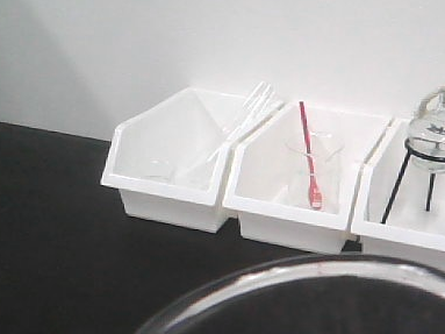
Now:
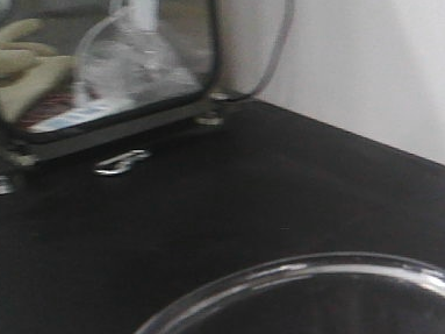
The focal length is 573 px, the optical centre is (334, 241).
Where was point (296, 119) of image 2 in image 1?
out of view
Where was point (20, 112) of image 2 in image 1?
out of view
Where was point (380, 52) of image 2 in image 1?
[13, 36]
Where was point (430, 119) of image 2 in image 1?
[83, 98]
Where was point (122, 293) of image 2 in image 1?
out of view
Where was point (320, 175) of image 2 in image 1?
out of view
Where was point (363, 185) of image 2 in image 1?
[15, 174]
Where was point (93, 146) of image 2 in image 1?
out of view
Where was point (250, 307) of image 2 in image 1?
moved
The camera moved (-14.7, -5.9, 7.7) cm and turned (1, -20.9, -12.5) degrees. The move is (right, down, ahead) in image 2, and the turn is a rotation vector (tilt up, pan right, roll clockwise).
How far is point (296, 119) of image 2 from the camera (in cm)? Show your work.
Match in image 1: out of view, so can't triangulate
Depth ~ 109.5 cm
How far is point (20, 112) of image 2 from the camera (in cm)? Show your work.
Match in image 1: out of view, so can't triangulate
Depth ~ 81.9 cm
